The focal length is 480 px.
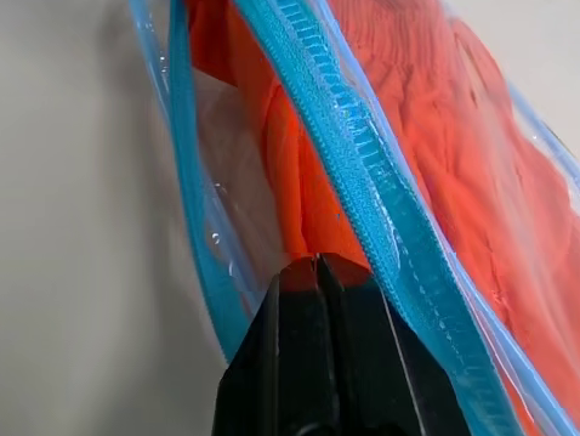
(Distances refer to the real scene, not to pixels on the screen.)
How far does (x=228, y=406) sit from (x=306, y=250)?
5.3cm

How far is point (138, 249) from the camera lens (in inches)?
5.89

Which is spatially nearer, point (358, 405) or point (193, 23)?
point (358, 405)

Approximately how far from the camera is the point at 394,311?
71mm

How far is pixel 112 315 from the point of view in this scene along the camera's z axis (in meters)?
0.14

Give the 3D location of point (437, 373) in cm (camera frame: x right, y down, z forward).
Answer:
(2.0, 2.1, 6.4)

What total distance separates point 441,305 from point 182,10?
9.9 cm

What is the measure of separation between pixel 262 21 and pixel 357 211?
0.04 meters

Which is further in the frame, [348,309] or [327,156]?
[327,156]

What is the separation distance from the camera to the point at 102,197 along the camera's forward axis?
0.518ft

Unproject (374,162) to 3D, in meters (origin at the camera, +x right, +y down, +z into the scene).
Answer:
(0.017, -0.011, 0.097)

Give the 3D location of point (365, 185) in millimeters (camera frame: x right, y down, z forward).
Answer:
(15, -6, 95)

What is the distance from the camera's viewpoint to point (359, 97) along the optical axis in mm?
103

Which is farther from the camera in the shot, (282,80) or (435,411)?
(282,80)

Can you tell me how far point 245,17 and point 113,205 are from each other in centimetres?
8.1

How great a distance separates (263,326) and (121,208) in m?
0.10

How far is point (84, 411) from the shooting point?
12.0 centimetres

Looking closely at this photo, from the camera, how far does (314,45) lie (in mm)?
102

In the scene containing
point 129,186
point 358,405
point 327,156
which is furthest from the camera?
point 129,186

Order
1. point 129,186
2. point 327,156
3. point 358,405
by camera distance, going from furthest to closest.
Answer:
point 129,186, point 327,156, point 358,405

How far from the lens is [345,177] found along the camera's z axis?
0.309ft

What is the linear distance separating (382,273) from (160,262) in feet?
0.26

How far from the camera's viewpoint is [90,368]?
0.415 feet
